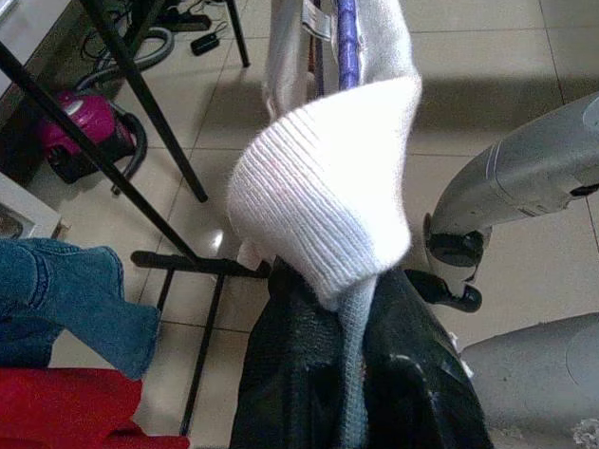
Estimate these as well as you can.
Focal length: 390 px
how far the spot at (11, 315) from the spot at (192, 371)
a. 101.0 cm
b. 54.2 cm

b.

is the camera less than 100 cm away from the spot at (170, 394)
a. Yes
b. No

a.

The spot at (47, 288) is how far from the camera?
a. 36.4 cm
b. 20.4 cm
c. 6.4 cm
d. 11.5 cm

a.

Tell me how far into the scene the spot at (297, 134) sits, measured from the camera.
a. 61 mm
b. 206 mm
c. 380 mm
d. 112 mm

a.

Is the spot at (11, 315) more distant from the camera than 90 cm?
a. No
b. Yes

a.

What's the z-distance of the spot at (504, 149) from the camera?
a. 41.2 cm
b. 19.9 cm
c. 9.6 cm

a.

